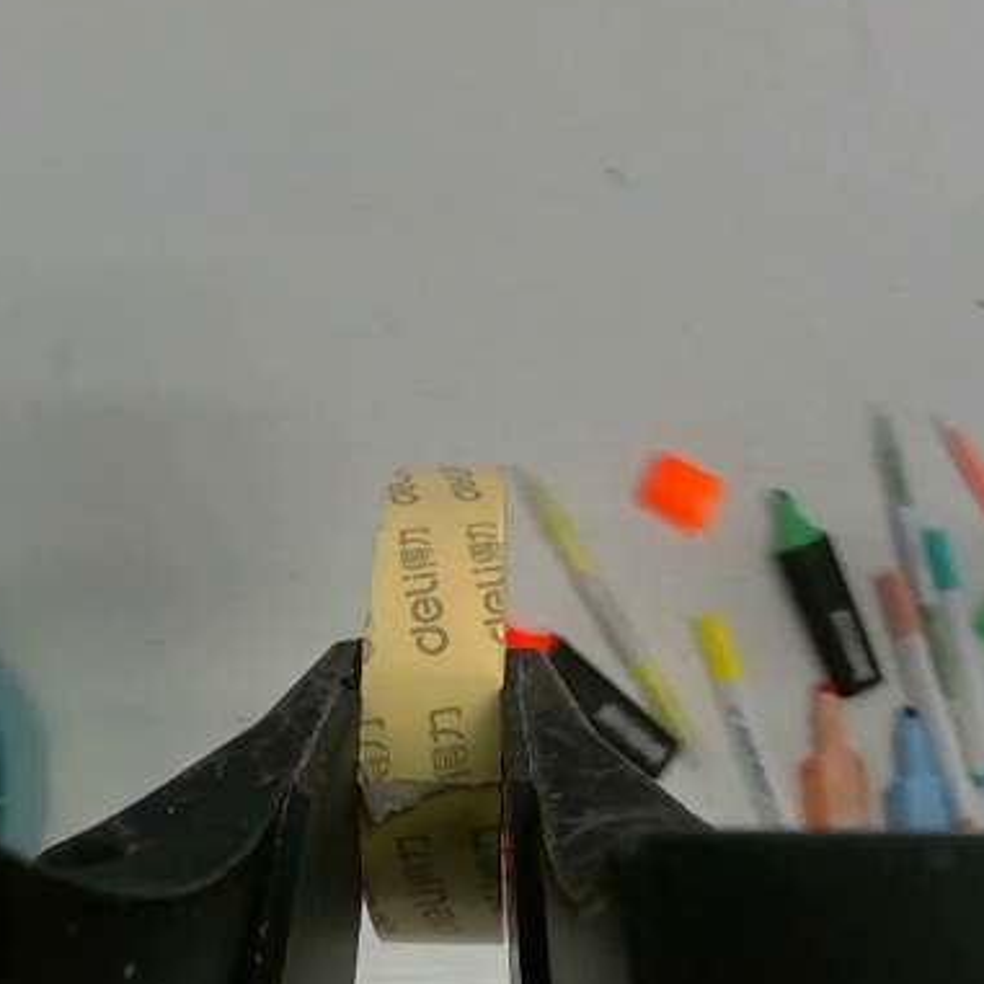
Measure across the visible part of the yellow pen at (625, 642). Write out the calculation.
True size ≈ 14.0 cm
Edge pixels: (522, 473), (688, 744)
Size in the image = √((688 - 522)² + (744 - 473)²) = 318 px
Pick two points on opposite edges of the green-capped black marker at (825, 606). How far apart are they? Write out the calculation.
True size ≈ 9.7 cm
Edge pixels: (778, 492), (861, 690)
Size in the image = √((861 - 778)² + (690 - 492)²) = 215 px
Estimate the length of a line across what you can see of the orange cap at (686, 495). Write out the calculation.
True size ≈ 3.4 cm
Edge pixels: (648, 476), (715, 509)
Size in the image = √((715 - 648)² + (509 - 476)²) = 75 px
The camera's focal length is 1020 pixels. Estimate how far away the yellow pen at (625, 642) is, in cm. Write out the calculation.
Depth = focal length × true size / size in the image = 1020 × 14.0 / 318 = 44.9 cm
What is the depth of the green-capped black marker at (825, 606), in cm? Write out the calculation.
Depth = focal length × true size / size in the image = 1020 × 9.7 / 215 = 46.0 cm
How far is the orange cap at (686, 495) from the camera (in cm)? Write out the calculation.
Depth = focal length × true size / size in the image = 1020 × 3.4 / 75 = 46.2 cm
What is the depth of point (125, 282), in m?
0.438
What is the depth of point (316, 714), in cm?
11.2
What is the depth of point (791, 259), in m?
0.505
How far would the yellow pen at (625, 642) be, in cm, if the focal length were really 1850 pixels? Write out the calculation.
Depth = focal length × true size / size in the image = 1850 × 14.0 / 318 = 81.4 cm
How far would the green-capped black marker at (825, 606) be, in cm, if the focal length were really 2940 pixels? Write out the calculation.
Depth = focal length × true size / size in the image = 2940 × 9.7 / 215 = 132.6 cm
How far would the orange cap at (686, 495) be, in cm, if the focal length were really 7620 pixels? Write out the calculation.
Depth = focal length × true size / size in the image = 7620 × 3.4 / 75 = 345.4 cm
